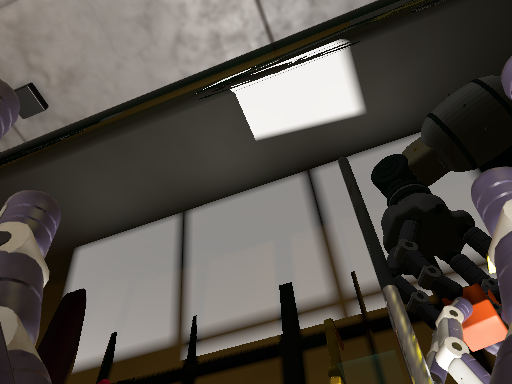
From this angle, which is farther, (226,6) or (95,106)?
(95,106)

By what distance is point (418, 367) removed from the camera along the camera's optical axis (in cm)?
46.1

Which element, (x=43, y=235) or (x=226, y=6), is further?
(x=226, y=6)

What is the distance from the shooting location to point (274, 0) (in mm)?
1083

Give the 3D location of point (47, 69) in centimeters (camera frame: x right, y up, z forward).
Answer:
(-57.2, 33.6, 117.5)

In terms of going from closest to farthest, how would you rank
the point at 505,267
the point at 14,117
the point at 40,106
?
the point at 505,267 → the point at 14,117 → the point at 40,106

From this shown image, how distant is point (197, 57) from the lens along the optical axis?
3.806ft

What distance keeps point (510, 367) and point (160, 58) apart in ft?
3.822

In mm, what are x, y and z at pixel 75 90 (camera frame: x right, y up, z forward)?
(-509, 286, 1208)

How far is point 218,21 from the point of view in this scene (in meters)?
1.110

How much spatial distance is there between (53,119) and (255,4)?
670 mm

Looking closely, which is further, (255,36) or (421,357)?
(255,36)

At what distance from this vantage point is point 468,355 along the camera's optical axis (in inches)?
18.95

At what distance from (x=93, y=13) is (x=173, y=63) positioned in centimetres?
23.0

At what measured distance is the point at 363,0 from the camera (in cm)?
108.5

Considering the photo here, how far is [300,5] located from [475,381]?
93.4 cm

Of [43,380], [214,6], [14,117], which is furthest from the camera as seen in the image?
[214,6]

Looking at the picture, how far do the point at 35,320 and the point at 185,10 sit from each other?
3.515ft

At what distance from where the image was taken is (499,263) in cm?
16.9

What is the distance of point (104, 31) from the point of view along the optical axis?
112.1cm

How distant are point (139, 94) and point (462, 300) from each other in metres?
0.983

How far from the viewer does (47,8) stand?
3.573 ft

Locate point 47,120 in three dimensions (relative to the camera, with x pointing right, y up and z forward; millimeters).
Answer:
(-612, 210, 1257)
